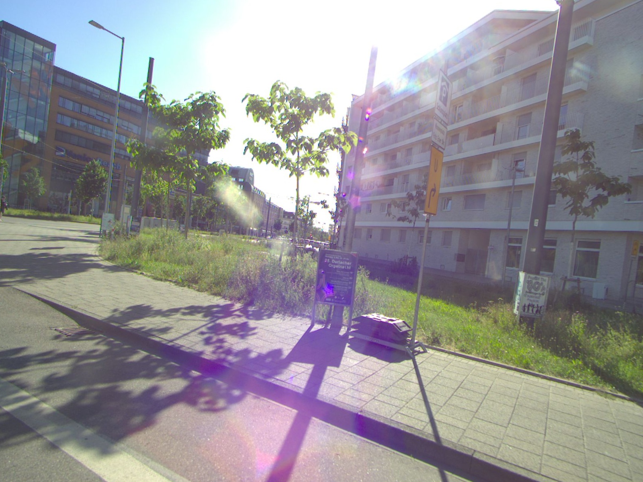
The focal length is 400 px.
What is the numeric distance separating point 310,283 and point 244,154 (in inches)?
168

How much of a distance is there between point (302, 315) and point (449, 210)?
31372mm

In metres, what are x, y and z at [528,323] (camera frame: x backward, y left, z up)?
(-8.17, -4.32, -1.66)

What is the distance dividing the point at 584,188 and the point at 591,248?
14.5 m

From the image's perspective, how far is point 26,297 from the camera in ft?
21.8

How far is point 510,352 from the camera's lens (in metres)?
6.36

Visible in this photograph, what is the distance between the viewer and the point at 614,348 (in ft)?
23.0

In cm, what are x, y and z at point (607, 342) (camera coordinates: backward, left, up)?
(-708, -520, -178)

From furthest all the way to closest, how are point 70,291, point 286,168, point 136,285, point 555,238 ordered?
point 555,238 → point 286,168 → point 136,285 → point 70,291

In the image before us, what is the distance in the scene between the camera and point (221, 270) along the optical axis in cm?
948

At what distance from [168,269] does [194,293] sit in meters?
2.71

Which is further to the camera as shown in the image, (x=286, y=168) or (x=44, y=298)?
(x=286, y=168)

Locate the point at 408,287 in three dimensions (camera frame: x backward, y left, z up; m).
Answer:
(-14.04, -3.10, -1.60)

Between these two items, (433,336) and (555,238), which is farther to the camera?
(555,238)

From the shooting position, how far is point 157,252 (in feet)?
44.6

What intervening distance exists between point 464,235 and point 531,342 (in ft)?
95.2

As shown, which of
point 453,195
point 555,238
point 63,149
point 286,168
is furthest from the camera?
point 63,149

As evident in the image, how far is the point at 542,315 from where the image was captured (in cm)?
831

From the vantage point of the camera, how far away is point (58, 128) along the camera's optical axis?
7786cm

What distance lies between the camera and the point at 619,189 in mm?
13256

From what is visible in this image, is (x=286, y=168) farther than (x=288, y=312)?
Yes

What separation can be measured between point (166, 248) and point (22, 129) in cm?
7597

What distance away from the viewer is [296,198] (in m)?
10.9
